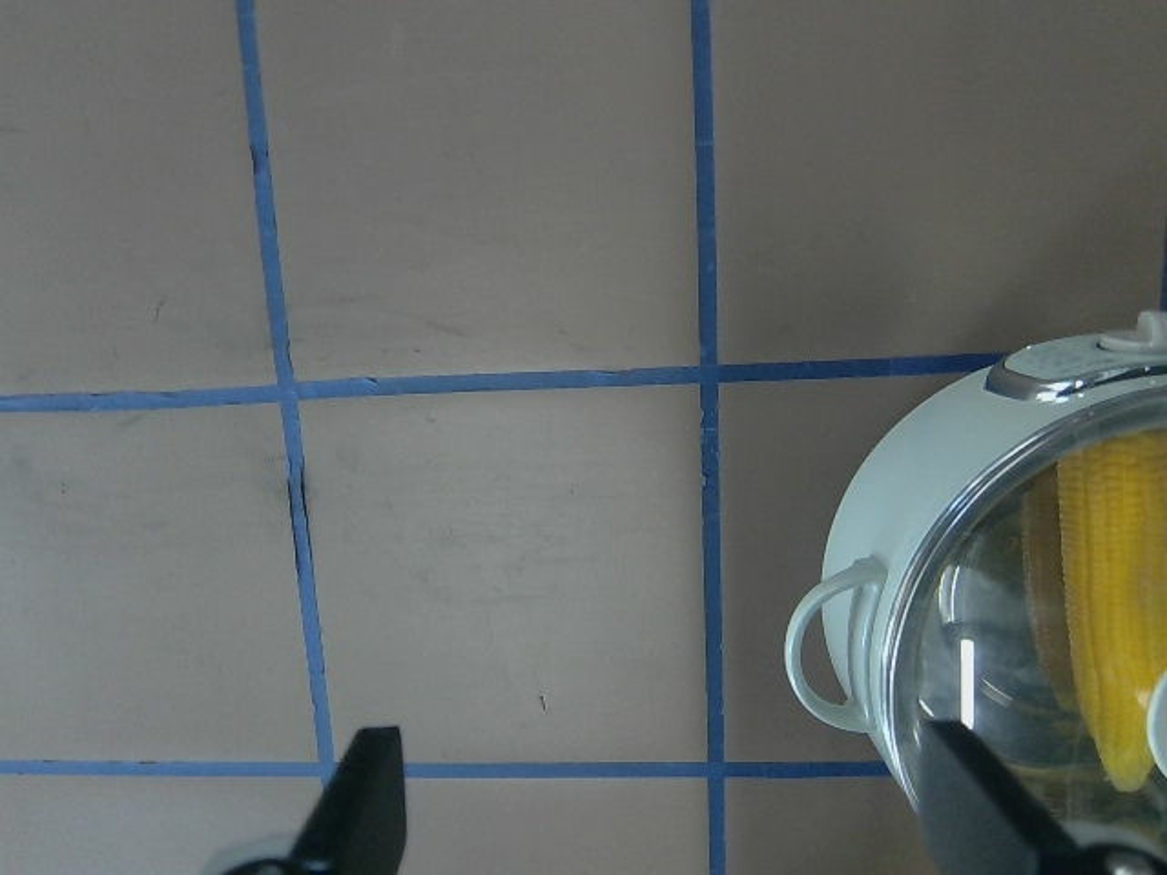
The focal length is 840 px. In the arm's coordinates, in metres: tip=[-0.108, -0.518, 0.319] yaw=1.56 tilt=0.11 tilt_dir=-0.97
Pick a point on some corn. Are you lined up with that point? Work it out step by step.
Corn: pixel (1113, 483)
Where the gripper would land: (659, 448)
Offset right in the picture ≈ 0.200 m
Offset up in the picture ≈ 0.001 m
Picture right, in the arm's axes = (cos(yaw), sin(yaw)) = (cos(1.56), sin(1.56)) = (0.011, 1.000)
Picture up, in the arm's axes = (-sin(yaw), cos(yaw)) = (-1.000, 0.011)
Move = offset right · picture right + offset up · picture up = 0.200 · (0.011, 1.000) + 0.001 · (-1.000, 0.011) = (0.001, 0.200) m
Target = tip + move = (-0.108, -0.518) + (0.001, 0.200) = (-0.107, -0.318) m
Length of the move = √(0.001² + 0.200²) = 0.200 m
Lined up (within 0.02 m)? 0.200 ≥ 0.02, so no
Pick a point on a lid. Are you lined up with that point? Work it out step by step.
Lid: pixel (1027, 637)
Where the gripper would land: (659, 448)
Offset right in the picture ≈ 0.191 m
Offset up in the picture ≈ -0.092 m
Picture right, in the arm's axes = (cos(yaw), sin(yaw)) = (cos(1.56), sin(1.56)) = (0.011, 1.000)
Picture up, in the arm's axes = (-sin(yaw), cos(yaw)) = (-1.000, 0.011)
Move = offset right · picture right + offset up · picture up = 0.191 · (0.011, 1.000) + (-0.092) · (-1.000, 0.011) = (0.094, 0.190) m
Target = tip + move = (-0.108, -0.518) + (0.094, 0.190) = (-0.014, -0.328) m
Length of the move = √(0.094² + 0.190²) = 0.212 m
Lined up (within 0.02 m)? 0.212 ≥ 0.02, so no
